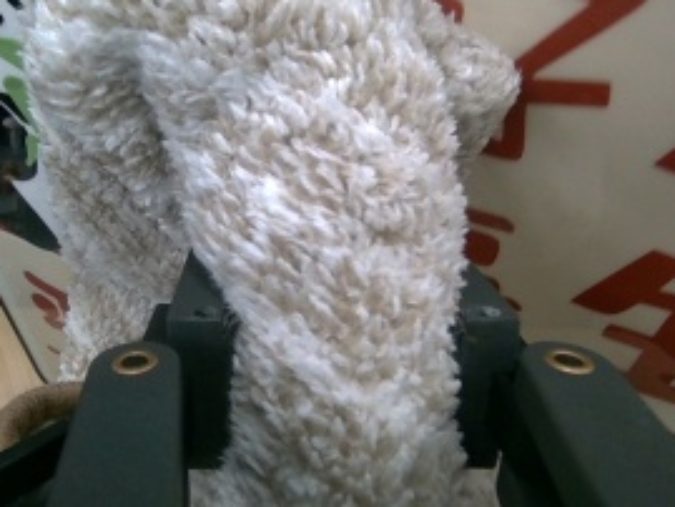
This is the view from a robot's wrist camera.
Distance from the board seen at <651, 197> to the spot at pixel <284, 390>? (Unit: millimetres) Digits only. 81
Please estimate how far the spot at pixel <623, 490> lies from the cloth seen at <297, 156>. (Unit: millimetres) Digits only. 53
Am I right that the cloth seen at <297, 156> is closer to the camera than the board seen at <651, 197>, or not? Yes
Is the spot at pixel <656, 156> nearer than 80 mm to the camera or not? No
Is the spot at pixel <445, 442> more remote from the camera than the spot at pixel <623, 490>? Yes
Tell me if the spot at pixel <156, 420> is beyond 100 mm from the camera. No
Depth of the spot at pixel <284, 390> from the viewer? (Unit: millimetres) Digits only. 75
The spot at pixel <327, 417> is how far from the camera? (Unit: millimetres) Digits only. 74
